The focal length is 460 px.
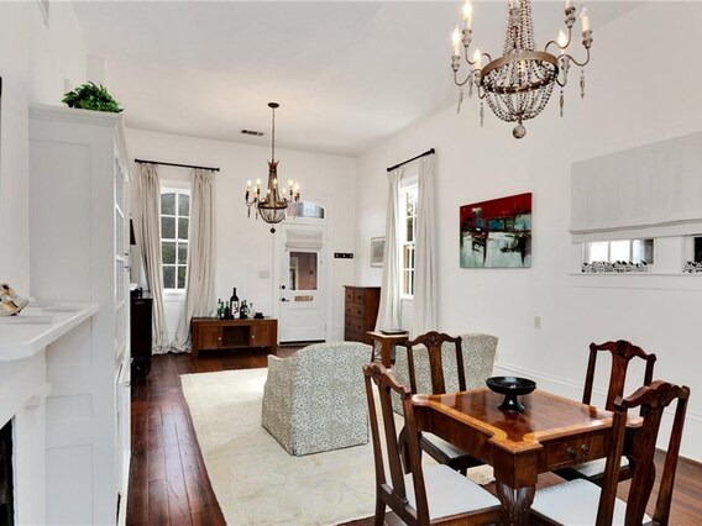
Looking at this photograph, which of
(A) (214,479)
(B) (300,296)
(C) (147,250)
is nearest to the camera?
(A) (214,479)

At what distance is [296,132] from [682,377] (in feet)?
19.1

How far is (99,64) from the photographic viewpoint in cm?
472

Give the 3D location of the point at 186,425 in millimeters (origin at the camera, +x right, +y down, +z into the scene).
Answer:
(-1420, 1400, 3969)

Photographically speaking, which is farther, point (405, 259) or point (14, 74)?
point (405, 259)

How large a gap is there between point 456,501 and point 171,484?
6.26 feet

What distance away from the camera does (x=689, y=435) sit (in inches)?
132

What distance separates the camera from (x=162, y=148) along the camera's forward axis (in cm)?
735

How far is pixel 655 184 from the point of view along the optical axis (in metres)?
3.55

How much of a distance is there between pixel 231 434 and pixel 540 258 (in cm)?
334

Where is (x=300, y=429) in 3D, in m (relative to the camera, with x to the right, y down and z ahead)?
(-0.36, 1.20, 3.32)

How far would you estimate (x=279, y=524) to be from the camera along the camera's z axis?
2450 mm

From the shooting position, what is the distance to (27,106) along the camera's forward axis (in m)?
2.00

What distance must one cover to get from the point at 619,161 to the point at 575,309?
135 cm

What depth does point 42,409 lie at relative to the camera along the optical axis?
1940 millimetres

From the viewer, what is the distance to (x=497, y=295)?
5134mm

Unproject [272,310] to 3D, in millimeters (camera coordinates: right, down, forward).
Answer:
(-1374, 835, 8071)

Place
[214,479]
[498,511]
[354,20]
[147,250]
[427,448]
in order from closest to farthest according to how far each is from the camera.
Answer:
[498,511], [427,448], [214,479], [354,20], [147,250]

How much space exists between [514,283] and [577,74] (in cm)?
211

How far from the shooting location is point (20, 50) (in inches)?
80.2

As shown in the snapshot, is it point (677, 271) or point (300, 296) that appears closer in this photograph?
point (677, 271)

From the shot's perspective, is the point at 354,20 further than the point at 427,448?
Yes

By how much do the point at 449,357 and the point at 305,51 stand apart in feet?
10.5
